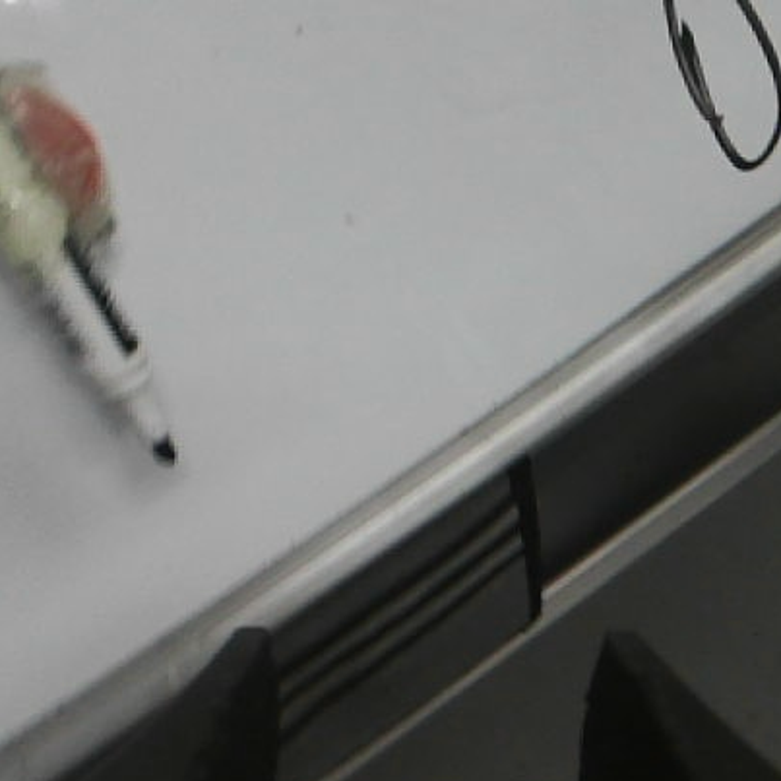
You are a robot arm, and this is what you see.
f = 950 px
Are the gripper fingertips closer than 34 cm to the marker at (28,196)? Answer in JSON.
Answer:
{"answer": true}
